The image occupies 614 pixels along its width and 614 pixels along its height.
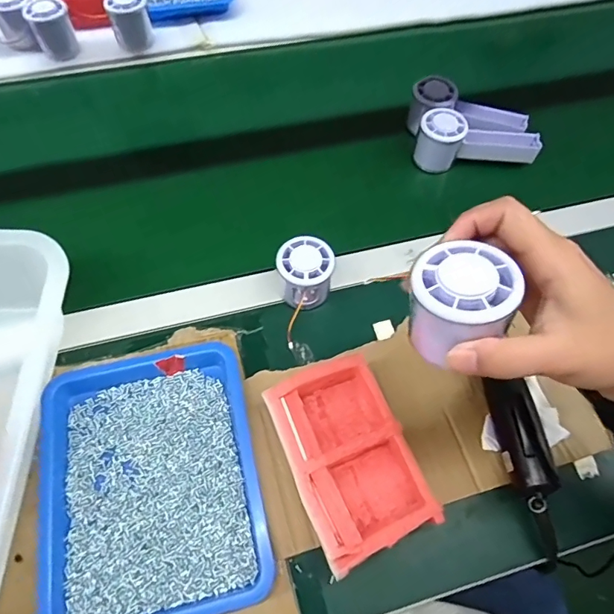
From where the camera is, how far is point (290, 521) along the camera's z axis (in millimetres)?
393

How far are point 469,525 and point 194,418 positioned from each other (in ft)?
0.861

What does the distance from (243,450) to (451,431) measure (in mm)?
193

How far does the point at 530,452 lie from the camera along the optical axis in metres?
0.382

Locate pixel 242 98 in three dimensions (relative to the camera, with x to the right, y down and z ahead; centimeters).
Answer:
(-16.2, -52.4, 115.4)

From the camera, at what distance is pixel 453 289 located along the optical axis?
0.794 feet

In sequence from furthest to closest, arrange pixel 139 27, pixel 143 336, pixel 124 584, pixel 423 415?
pixel 139 27
pixel 143 336
pixel 423 415
pixel 124 584

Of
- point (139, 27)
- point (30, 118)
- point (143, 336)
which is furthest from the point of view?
point (30, 118)

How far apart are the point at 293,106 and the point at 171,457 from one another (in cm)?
96.6

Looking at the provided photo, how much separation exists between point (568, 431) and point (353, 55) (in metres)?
0.869

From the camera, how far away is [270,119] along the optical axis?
3.855 feet

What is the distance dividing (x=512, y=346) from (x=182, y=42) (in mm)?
694

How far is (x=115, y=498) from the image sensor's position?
392mm

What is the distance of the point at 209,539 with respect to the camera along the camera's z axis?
373mm

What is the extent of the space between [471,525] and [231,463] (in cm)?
21.6

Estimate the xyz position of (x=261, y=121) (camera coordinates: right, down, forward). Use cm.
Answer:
(-11.6, -47.7, 118.1)

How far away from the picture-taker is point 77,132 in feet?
2.937

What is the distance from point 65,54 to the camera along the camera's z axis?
670 mm

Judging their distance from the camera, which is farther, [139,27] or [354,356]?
[139,27]

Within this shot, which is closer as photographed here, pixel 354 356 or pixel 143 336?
pixel 354 356

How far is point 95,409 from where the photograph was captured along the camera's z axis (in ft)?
1.408

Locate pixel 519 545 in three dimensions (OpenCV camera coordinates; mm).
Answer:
(185, 207, 398)

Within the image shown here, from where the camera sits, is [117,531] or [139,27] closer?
[117,531]
